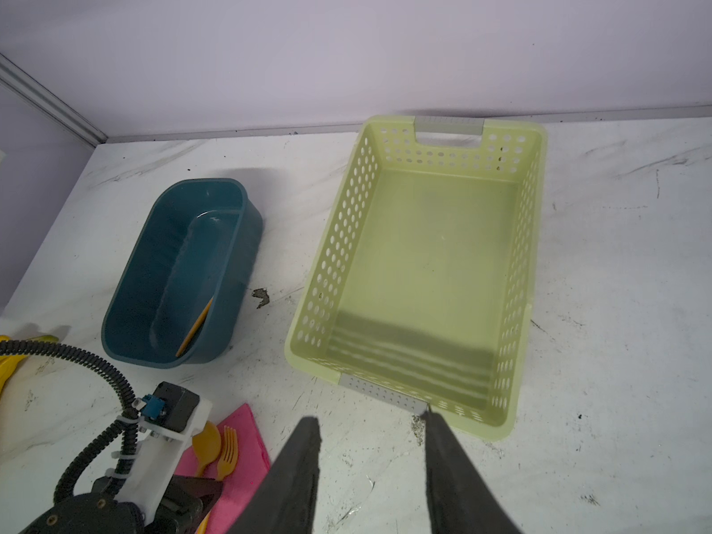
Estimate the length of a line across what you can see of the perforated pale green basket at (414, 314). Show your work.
True span ≈ 29.1 cm
Edge pixels: (396, 404), (441, 117)
Span in the image = √((441 - 396)² + (404 - 117)²) = 291 px
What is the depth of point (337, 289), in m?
0.37
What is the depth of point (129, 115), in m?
0.62
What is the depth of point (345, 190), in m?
0.35
